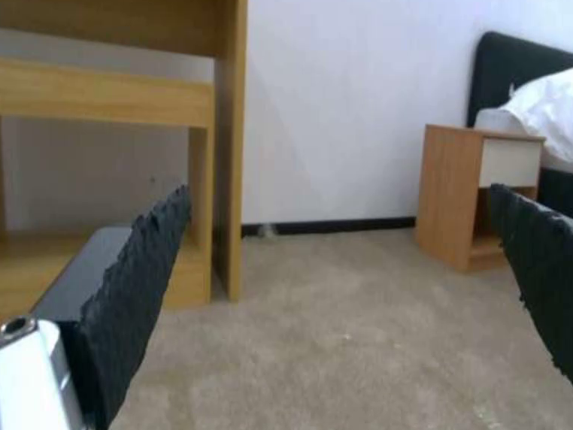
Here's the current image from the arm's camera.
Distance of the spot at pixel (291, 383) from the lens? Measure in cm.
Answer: 83
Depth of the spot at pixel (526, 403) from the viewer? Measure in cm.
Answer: 81
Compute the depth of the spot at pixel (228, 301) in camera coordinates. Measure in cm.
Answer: 114
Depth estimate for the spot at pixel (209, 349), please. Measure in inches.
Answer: 36
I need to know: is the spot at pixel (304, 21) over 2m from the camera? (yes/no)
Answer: No.
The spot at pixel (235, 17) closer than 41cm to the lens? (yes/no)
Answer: No.
